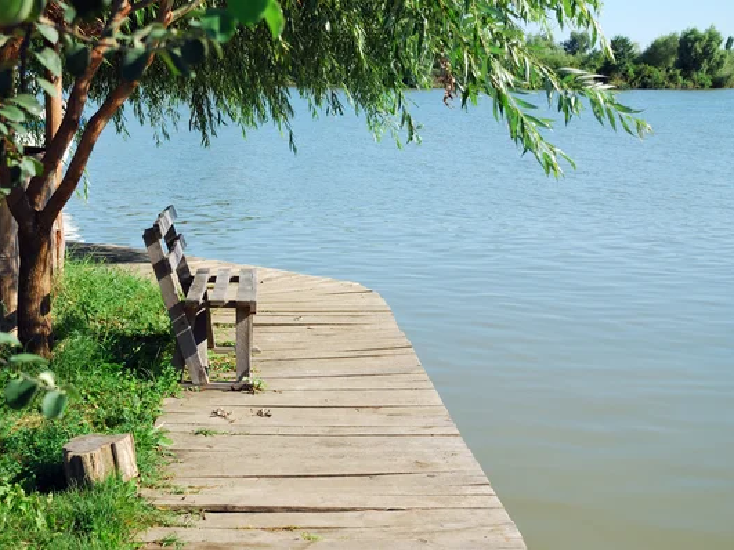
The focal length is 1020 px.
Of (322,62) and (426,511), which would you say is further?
(322,62)

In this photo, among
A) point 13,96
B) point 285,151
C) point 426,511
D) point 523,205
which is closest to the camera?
point 13,96

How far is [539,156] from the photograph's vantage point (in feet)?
21.4

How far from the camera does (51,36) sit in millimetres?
1109

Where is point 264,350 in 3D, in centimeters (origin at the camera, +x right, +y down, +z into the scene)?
(-72, 53, 720)

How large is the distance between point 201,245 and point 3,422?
38.2 feet

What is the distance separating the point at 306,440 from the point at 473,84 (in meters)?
2.23

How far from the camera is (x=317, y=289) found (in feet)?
31.6

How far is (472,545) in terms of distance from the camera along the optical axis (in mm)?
4032

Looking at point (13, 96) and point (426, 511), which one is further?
point (426, 511)

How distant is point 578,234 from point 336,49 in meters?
8.99

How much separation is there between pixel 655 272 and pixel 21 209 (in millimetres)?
9870

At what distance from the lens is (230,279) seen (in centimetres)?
732

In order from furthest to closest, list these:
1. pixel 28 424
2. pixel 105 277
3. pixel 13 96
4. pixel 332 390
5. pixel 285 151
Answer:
pixel 285 151 → pixel 105 277 → pixel 332 390 → pixel 28 424 → pixel 13 96

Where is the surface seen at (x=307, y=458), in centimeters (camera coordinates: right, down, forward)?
(-29, 90, 498)

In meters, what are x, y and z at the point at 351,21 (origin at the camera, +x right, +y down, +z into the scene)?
(-0.12, -2.03, 8.12)

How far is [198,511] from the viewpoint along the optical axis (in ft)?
14.0

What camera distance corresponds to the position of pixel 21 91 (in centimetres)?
147

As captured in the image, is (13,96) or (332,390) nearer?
(13,96)

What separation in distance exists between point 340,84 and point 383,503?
599 centimetres

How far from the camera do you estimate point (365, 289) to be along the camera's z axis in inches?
384

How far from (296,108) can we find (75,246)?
145 ft

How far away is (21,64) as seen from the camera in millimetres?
1442
